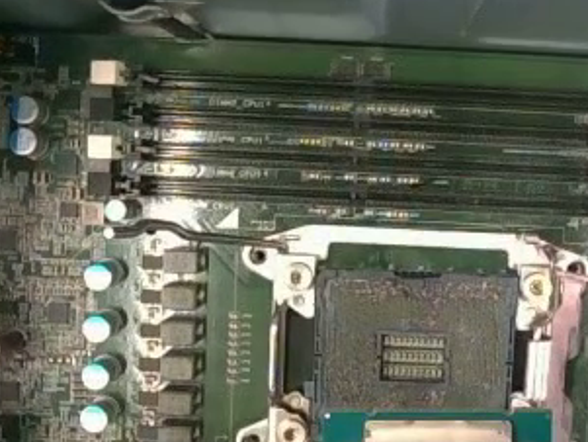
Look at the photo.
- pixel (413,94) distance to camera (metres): 0.23
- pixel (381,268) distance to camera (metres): 0.23
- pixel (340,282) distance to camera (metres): 0.23
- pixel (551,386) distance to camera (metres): 0.22
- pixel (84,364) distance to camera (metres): 0.24
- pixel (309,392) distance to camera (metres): 0.23
